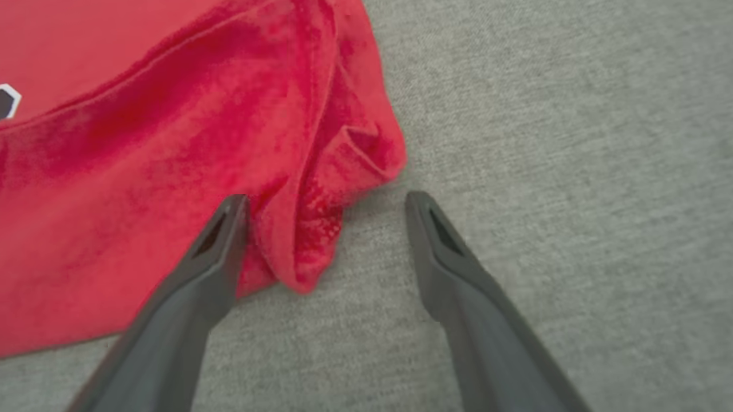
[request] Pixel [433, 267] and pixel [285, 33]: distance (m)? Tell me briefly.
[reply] A string stretched from pixel [433, 267] to pixel [285, 33] would measure 0.078 m.
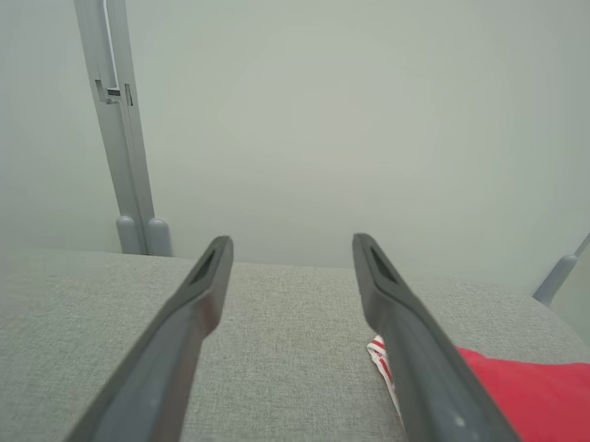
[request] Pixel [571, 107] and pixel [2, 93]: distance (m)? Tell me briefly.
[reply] A string stretched from pixel [571, 107] to pixel [2, 93] would measure 0.991 m.
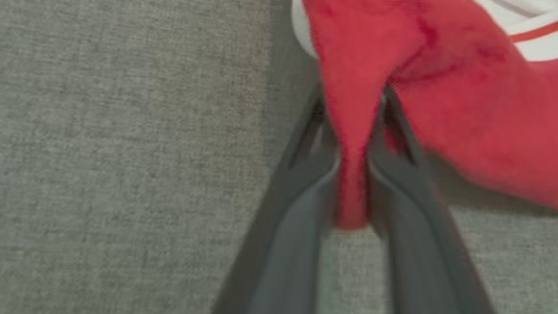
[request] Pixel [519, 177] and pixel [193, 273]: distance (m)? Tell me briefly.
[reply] A string stretched from pixel [519, 177] to pixel [193, 273] would measure 0.098 m.
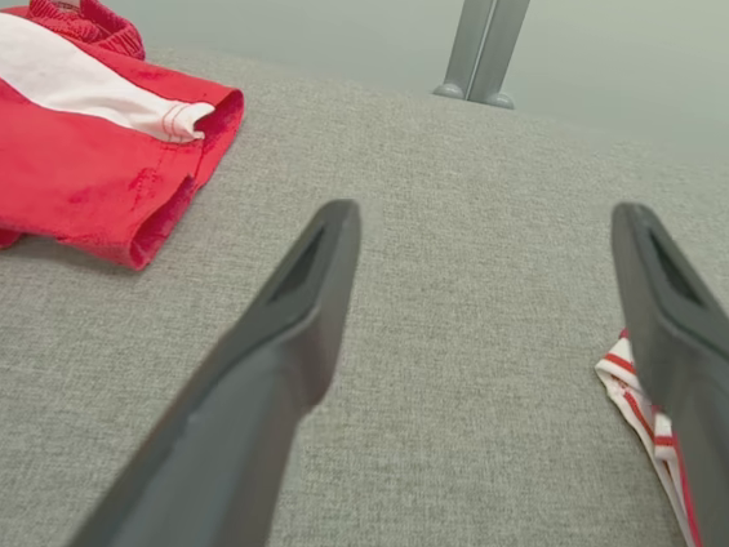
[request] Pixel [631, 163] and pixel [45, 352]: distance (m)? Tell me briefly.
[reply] A string stretched from pixel [631, 163] to pixel [45, 352] would measure 0.353 m.
